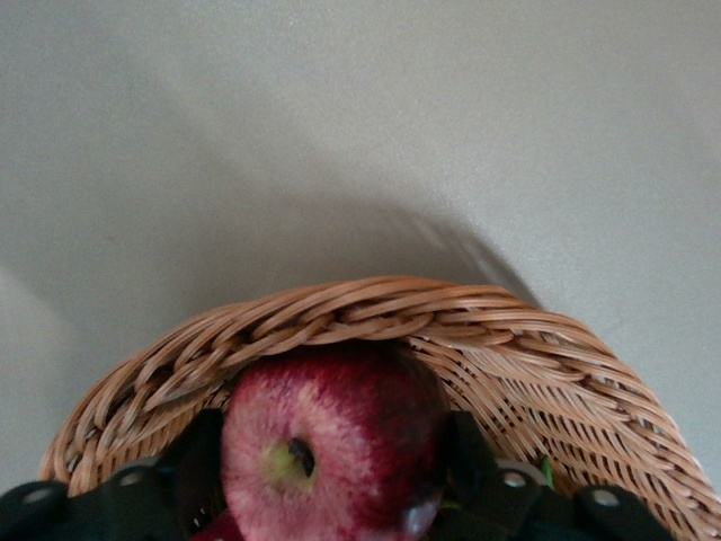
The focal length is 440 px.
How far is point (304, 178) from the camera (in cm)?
17.5
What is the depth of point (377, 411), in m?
0.12
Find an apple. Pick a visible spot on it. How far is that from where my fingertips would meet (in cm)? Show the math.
Where the fingertips would meet: at (336, 440), depth ≈ 16.4 cm
Apple: at (327, 440), depth ≈ 11.9 cm
Forward = object depth - fingertip depth = 11.9 - 16.4 = -4.5 cm
Right of the fingertips ≈ 0.0 cm
Down from the fingertips ≈ -1.7 cm
Total distance = sqrt(forward^2 + right^2 + down^2) = sqrt((-4.5)^2 + 0.0^2 + (-1.7)^2) = 4.8 cm
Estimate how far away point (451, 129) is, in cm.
17.3
